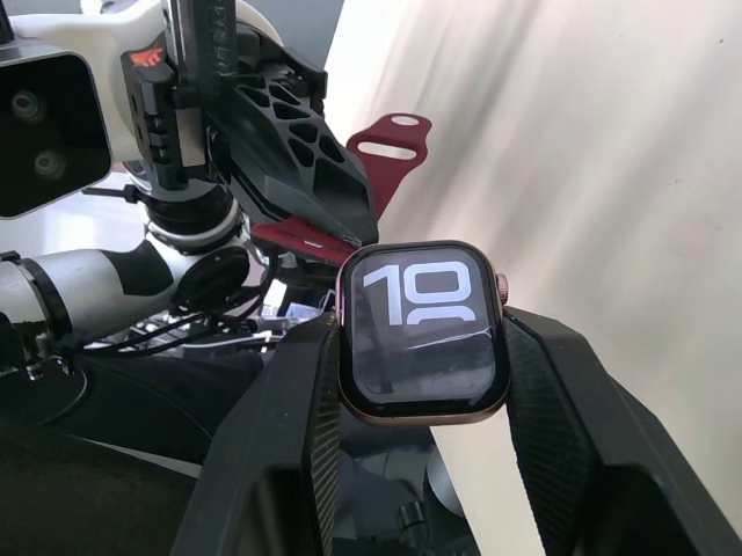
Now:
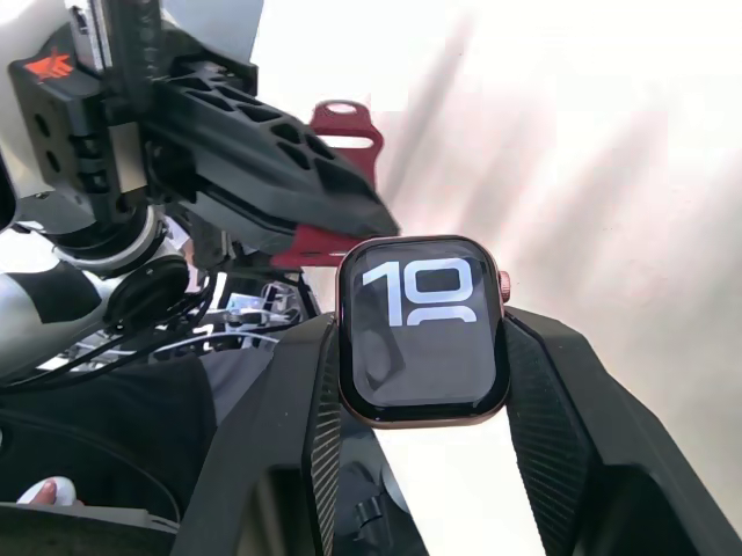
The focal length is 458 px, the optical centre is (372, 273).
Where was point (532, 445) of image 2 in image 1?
on the gripper
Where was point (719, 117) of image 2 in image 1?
out of view
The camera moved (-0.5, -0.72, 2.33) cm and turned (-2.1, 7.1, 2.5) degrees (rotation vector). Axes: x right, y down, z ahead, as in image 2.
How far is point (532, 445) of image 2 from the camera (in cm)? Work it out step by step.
In image 1: it moves with the camera, so can't triangulate
Estimated depth: about 7.8 cm
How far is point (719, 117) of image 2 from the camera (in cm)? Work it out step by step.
In image 1: out of view, so can't triangulate
Estimated depth: about 10.6 cm
